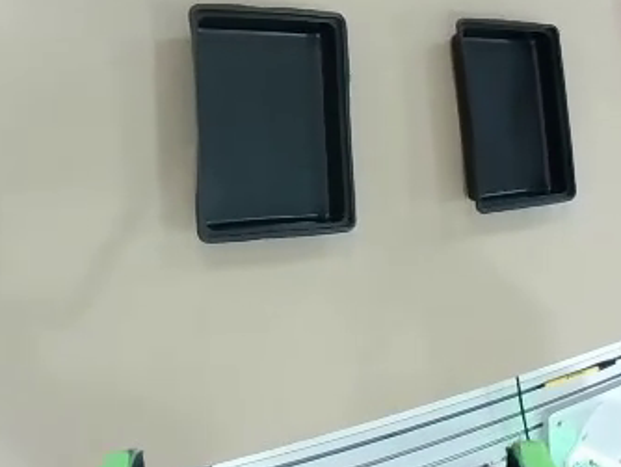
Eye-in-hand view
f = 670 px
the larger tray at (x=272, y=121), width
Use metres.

about 0.131 m

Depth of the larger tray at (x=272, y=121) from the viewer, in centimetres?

about 56.3 cm

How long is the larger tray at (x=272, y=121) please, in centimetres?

about 19.1 cm

